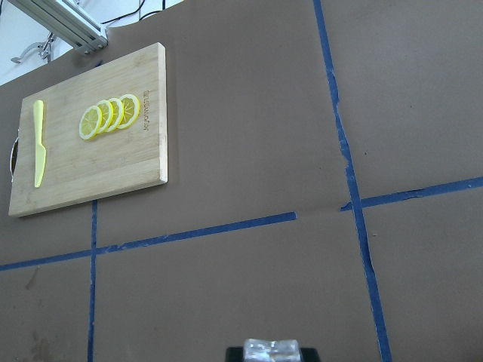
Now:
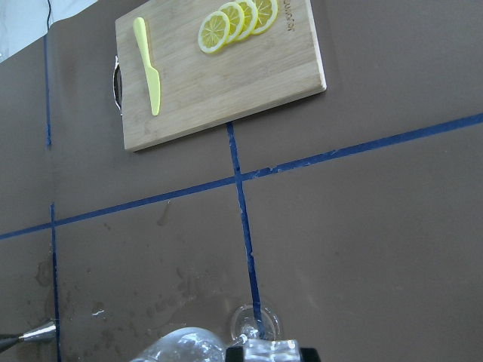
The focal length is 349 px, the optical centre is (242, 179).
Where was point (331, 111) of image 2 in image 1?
[168, 200]
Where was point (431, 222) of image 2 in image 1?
[225, 306]
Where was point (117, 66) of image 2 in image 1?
[17, 139]
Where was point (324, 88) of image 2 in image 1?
[163, 181]
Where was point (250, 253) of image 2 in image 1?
[92, 323]
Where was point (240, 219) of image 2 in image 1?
[89, 290]
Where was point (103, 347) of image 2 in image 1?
out of view
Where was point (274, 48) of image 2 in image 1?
[132, 143]
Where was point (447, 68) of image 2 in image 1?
[249, 176]
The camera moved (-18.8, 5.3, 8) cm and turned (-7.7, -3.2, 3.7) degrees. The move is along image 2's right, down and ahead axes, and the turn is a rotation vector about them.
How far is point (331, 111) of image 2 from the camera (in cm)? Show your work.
Same point in image 1: (168, 200)
Lens distortion: small
Without the rotation = (168, 200) rotated by (7.7, 3.2, -3.7) degrees = (188, 157)
Parallax in x = 188 - 331 = -143 px
Pixels from centre = 188 - 242 = -54 px
Depth = (focal length * move right - pixels from centre * move ahead) / parallax = (349 * (-18.8) - (-54) * 8) / (-143) = (-6561.2 - (-432)) / (-143) = -6129.2 / (-143) = 42.9 cm
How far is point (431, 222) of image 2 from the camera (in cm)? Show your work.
Same point in image 1: (225, 306)
Lens distortion: small
Without the rotation = (225, 306) rotated by (7.7, 3.2, -3.7) degrees = (251, 255)
Parallax in x = 251 - 431 = -180 px
Pixels from centre = 251 - 242 = 9 px
Depth = (focal length * move right - pixels from centre * move ahead) / parallax = (349 * (-18.8) - 9 * 8) / (-180) = (-6561.2 - 72) / (-180) = -6633.2 / (-180) = 36.9 cm
